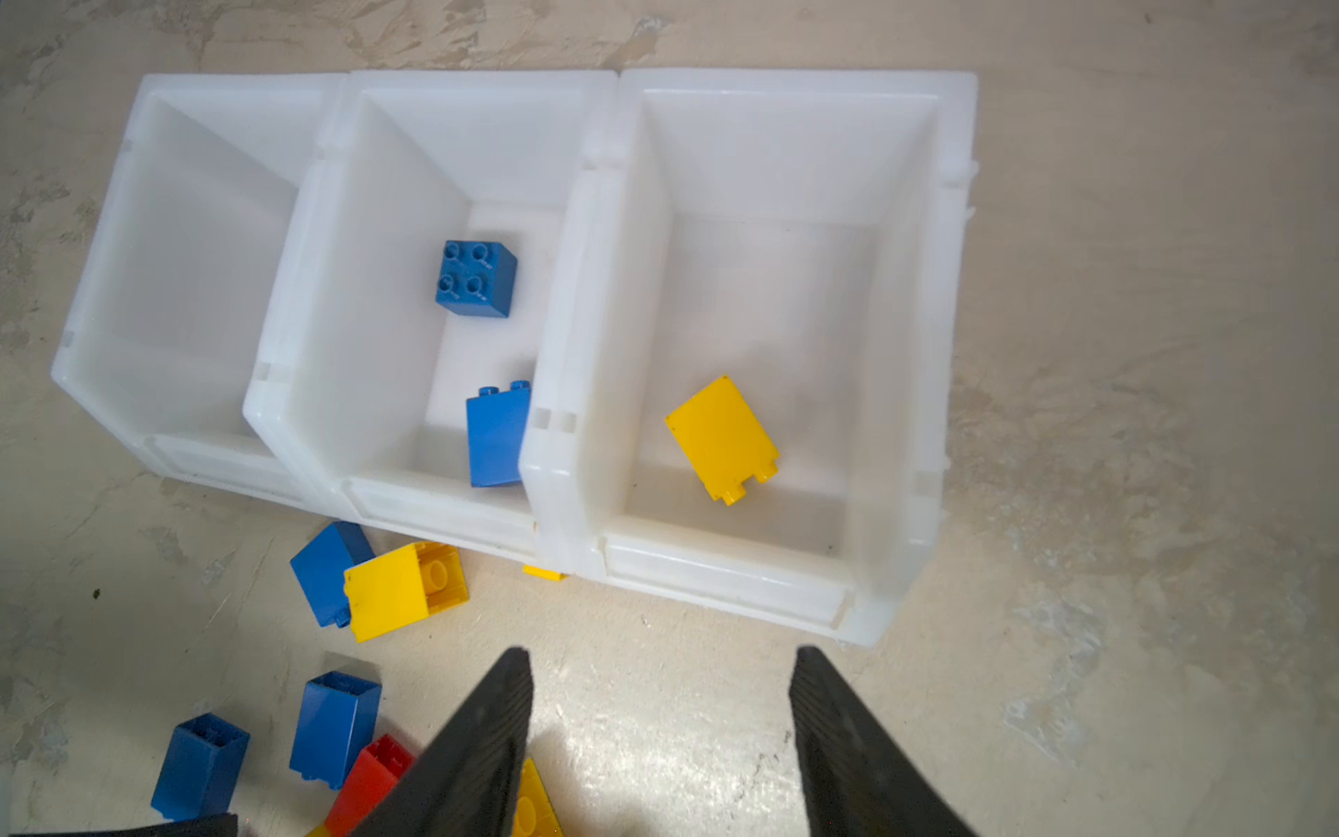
> To put a marker next to the blue brick at (337, 719) on the side farthest from the small yellow lego at (718, 431), should it go on the left or right of the blue brick at (337, 719) in the photo?
a) right b) left
b
> Suppose the camera were aimed squarely at the dark blue lego at (202, 762). Which way, right or left, should it pan to center the small yellow lego at (718, 431)?
a) left b) right
b
